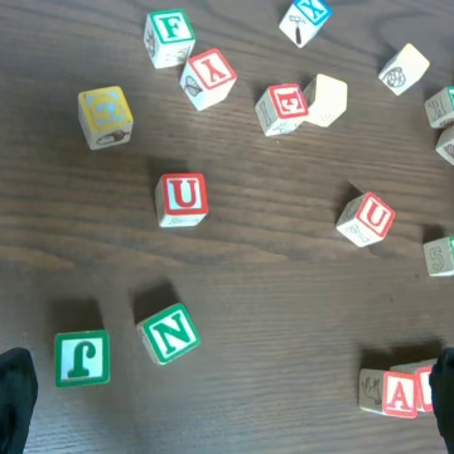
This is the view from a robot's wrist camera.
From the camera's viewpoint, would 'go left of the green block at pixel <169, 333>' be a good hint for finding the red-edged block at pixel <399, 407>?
No
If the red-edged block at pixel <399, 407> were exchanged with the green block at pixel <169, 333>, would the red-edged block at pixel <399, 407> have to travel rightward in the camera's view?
No
